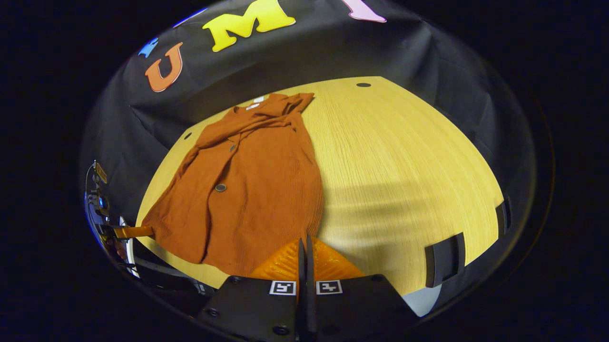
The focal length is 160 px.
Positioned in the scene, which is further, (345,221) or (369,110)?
(369,110)

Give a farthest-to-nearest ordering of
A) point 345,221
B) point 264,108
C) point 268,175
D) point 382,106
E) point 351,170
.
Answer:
point 264,108, point 382,106, point 268,175, point 351,170, point 345,221

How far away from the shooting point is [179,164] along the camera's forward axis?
412mm

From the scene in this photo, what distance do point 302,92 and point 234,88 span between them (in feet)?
1.104

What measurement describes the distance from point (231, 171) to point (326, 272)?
0.277 m

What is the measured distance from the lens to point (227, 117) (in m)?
0.491

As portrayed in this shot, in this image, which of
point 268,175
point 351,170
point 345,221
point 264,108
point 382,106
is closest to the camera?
point 345,221

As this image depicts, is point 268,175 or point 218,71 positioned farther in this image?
point 218,71

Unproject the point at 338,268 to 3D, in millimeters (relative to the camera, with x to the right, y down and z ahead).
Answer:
(24, 77, 89)

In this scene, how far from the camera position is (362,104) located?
0.345 meters

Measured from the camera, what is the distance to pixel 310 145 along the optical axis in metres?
0.274

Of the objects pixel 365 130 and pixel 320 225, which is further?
pixel 365 130

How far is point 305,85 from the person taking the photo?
555 millimetres

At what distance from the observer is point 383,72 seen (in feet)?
1.569

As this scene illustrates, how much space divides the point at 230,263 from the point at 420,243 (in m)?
0.248

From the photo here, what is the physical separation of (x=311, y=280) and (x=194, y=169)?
0.411 m

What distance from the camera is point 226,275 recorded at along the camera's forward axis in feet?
0.482

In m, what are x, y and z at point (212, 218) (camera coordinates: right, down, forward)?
(-0.160, 0.084, 0.217)

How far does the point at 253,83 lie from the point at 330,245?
723 mm

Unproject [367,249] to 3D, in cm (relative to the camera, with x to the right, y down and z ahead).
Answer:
(7.1, 9.6, 14.4)

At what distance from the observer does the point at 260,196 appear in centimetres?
23.0

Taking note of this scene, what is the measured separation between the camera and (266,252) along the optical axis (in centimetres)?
16.5

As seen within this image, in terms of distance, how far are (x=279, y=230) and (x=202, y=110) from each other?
82.2cm
